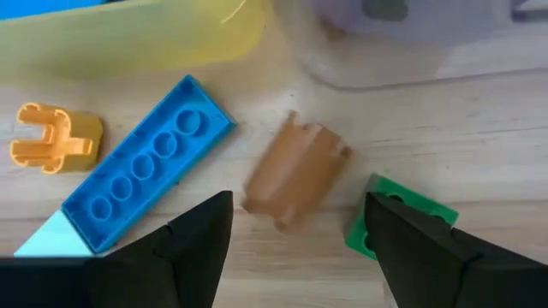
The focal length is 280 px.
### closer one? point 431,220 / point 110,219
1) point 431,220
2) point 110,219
1

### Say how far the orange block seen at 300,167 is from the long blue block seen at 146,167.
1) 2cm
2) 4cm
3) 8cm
3

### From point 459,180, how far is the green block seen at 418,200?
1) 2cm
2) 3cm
2

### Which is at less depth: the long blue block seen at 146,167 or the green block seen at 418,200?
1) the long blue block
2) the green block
2

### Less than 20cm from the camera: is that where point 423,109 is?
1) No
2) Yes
2

